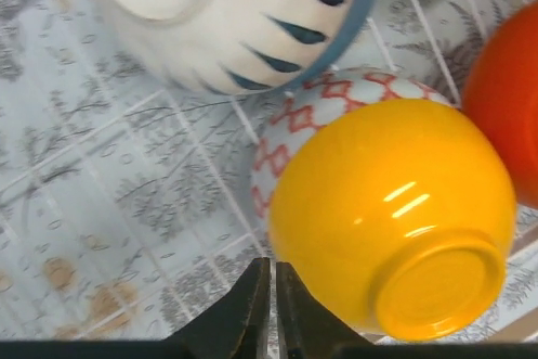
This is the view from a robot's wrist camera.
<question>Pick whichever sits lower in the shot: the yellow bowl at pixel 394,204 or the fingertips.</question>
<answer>The fingertips are lower in the shot.</answer>
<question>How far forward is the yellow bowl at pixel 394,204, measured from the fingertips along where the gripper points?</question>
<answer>About 20 mm.</answer>
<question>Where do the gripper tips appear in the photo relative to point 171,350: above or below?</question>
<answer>The gripper tips appear above point 171,350 in the photo.</answer>
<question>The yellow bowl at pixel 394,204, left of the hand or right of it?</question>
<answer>Right for the yellow bowl at pixel 394,204.</answer>
